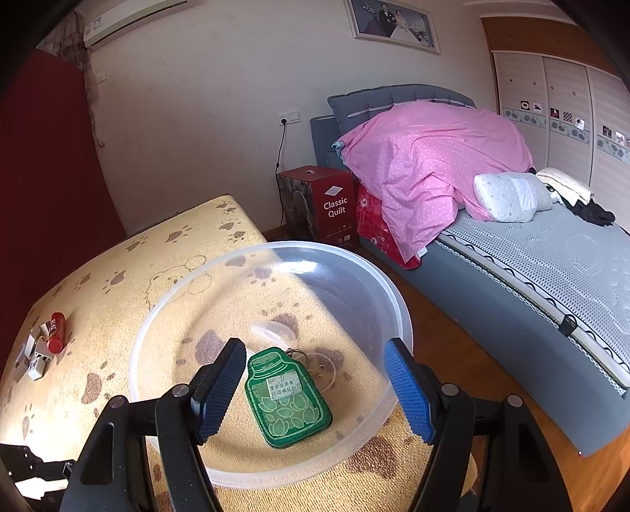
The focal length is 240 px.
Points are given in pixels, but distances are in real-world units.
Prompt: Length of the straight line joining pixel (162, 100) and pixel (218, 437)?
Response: Approximately 184.4 centimeters.

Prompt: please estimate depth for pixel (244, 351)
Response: 11.4 centimeters from the camera.

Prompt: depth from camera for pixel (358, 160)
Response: Close to 128.8 centimeters.

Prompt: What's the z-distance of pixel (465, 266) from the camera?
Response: I'd say 83.7 centimeters.

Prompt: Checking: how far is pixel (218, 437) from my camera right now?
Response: Around 13.2 centimeters.

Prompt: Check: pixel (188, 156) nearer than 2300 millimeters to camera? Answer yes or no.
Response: yes

